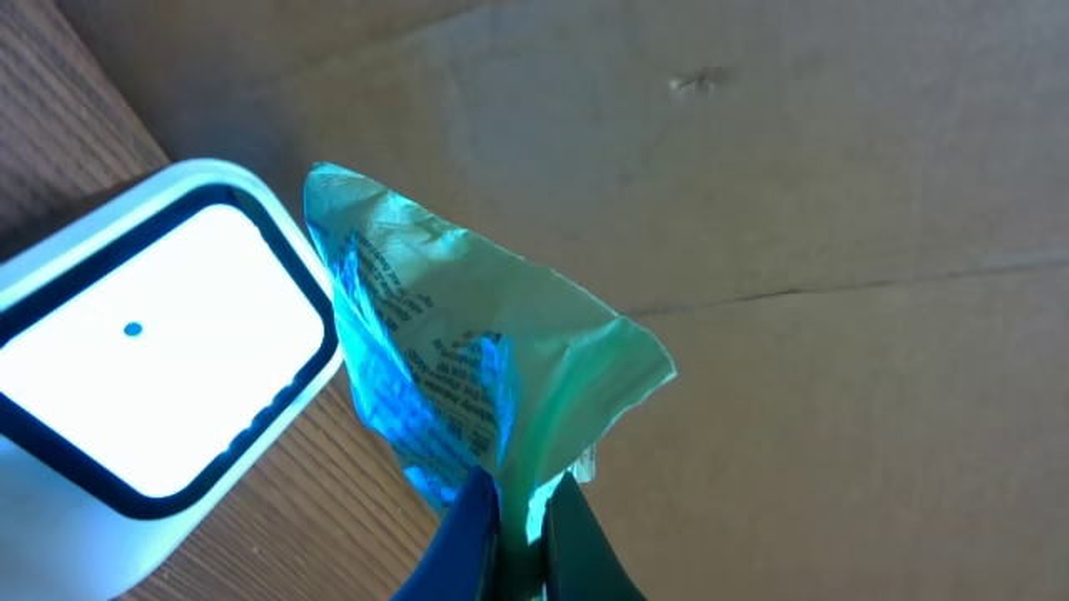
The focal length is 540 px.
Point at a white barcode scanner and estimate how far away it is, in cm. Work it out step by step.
Location: (169, 339)
Endpoints: (170, 167), (170, 551)
Apparent span = 551 - 167 = 384 px
Real span ≈ 11.3 cm
Depth = focal length · real span / apparent span = 540 · 11.3 / 384 = 15.9 cm
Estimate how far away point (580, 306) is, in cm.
10.0
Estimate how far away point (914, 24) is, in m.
0.179
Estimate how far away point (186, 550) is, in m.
0.220
